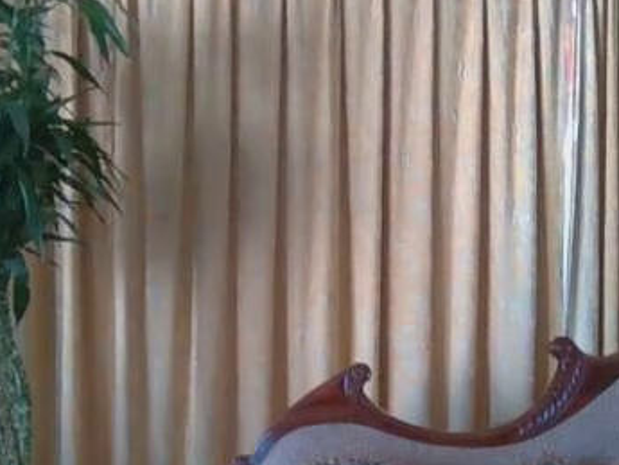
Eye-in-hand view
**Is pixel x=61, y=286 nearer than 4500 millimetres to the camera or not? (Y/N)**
Y

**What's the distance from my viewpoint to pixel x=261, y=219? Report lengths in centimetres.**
250.8 centimetres

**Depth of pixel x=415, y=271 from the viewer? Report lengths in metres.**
2.427 metres

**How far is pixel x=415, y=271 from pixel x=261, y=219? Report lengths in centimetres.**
56.8 centimetres

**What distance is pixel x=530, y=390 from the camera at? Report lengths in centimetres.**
234.4 centimetres

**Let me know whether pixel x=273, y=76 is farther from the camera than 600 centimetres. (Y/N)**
N

